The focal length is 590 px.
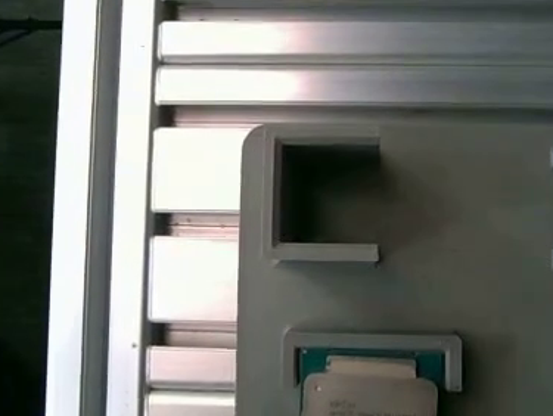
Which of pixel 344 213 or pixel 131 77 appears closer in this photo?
pixel 344 213

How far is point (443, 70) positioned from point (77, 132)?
137 millimetres

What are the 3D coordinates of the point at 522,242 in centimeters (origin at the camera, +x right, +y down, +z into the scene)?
(8.4, 1.2, 19.3)

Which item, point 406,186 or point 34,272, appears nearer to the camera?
point 406,186

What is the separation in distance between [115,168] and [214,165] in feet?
0.122

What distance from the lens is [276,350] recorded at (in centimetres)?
20.2

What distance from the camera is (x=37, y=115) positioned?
1.155 metres

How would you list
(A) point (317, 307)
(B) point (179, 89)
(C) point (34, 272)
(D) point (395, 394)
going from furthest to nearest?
(C) point (34, 272) → (B) point (179, 89) → (A) point (317, 307) → (D) point (395, 394)

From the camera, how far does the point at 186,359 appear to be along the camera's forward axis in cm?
21.4

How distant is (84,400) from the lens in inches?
8.62

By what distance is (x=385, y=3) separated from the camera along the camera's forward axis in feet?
0.701

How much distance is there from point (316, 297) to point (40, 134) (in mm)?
1067

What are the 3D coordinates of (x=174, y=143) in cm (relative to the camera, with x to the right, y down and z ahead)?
(-3.7, -2.4, 22.0)

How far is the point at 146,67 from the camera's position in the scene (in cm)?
22.3

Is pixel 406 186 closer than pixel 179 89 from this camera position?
Yes

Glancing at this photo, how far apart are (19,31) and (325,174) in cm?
100.4

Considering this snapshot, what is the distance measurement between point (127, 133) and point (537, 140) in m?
0.148

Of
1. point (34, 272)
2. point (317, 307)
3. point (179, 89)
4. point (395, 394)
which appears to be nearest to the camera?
point (395, 394)

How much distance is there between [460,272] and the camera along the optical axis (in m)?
0.195

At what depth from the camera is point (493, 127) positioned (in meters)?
0.198

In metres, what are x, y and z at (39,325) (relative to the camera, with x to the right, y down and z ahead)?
(-0.437, 0.217, 1.120)

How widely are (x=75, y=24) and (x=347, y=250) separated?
0.462 ft

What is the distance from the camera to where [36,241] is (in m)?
1.134
